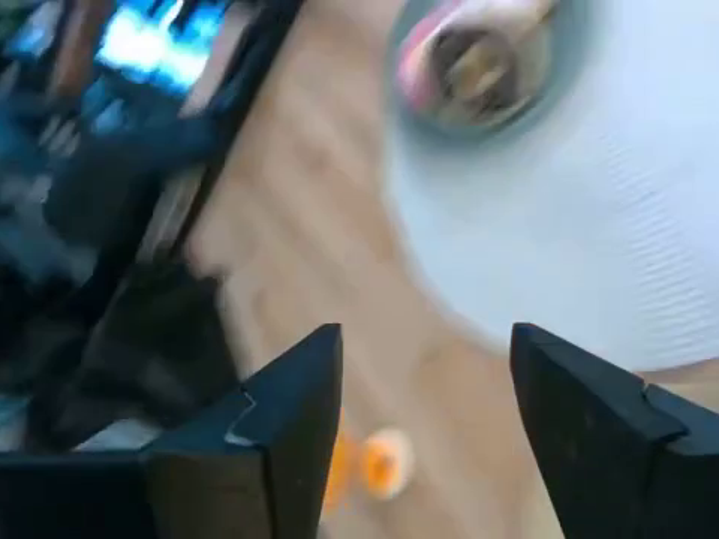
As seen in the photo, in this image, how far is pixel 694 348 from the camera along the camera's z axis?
0.254 meters

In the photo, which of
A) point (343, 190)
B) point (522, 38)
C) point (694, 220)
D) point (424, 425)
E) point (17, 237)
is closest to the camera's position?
point (17, 237)

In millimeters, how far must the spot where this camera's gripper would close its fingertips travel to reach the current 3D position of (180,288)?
127

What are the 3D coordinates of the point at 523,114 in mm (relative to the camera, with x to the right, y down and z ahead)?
(118, -111, 341)

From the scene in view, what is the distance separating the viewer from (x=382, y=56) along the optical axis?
0.468 metres

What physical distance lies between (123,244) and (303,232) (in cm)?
34.5

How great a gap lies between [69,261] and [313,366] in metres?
0.139

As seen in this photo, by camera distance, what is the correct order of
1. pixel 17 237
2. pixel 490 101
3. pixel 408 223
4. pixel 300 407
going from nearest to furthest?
1. pixel 300 407
2. pixel 17 237
3. pixel 490 101
4. pixel 408 223

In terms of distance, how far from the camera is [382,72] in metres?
0.465

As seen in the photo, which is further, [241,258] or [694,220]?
[241,258]

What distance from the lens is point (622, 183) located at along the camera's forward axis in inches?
11.51

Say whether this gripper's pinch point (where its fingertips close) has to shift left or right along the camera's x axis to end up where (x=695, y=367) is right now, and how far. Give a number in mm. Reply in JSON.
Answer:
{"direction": "right", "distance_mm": 166}

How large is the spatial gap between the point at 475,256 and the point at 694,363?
158mm

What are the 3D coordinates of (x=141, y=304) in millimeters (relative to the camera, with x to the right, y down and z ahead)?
(-81, 13, 187)

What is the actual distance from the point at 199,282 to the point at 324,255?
11.40 inches

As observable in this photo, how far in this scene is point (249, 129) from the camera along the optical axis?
63.0cm

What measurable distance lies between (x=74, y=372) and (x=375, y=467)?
0.259m

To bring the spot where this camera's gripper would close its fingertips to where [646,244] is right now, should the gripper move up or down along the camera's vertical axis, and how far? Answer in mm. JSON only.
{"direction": "up", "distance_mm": 33}

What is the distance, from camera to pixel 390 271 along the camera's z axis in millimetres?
427

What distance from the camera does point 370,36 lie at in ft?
1.587

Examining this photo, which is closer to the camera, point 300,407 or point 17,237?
point 300,407

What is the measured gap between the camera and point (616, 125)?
0.981ft

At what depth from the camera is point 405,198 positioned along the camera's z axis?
42.3cm

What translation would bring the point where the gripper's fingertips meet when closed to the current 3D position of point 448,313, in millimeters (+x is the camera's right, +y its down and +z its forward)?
(52, 16, 268)

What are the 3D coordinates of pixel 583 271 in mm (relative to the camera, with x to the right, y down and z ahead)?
(144, 1, 304)

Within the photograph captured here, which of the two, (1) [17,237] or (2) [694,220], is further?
(2) [694,220]

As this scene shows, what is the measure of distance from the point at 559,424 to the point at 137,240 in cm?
15.6
